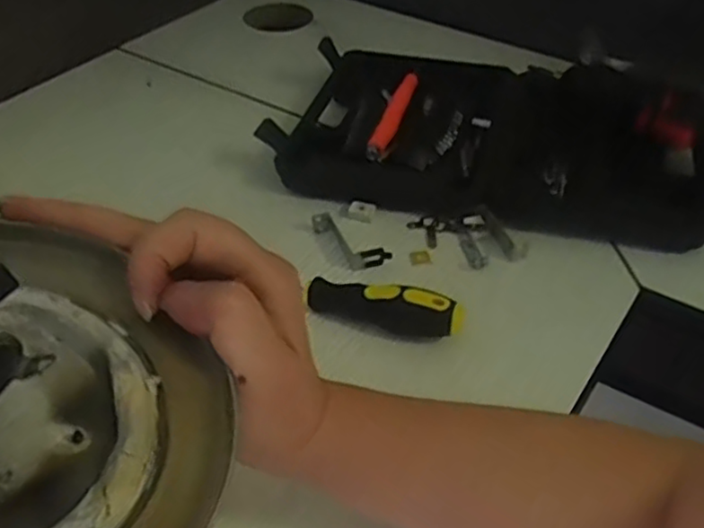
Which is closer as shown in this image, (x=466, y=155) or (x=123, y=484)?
(x=123, y=484)

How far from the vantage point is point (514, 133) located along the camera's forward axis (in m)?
0.573

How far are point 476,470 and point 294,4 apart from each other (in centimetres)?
67.2

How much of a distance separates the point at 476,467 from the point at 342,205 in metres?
0.278

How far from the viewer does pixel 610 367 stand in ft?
1.847

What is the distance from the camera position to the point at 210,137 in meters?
0.625

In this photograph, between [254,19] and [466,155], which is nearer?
[466,155]

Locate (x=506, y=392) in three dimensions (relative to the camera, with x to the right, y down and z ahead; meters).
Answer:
(0.096, 0.079, 0.412)

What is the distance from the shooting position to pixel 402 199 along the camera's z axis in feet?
1.778

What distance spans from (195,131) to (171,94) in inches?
3.02

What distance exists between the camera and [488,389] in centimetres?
41.4

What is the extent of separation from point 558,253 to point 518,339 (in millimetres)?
94

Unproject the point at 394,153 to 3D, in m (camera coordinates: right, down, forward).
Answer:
(0.037, -0.092, 0.579)

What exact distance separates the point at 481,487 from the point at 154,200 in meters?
0.381

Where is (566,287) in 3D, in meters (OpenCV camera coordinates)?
(0.153, 0.017, 0.478)

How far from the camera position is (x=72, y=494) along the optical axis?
212 millimetres

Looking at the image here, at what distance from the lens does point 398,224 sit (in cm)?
53.5

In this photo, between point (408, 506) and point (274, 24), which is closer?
point (408, 506)

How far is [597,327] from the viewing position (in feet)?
1.501

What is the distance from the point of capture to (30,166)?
61.8 cm

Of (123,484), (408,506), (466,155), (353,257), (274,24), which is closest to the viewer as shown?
(123,484)

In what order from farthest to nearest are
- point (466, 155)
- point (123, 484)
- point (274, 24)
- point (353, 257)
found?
point (274, 24) > point (466, 155) > point (353, 257) > point (123, 484)

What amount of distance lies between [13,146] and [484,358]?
46.3 cm
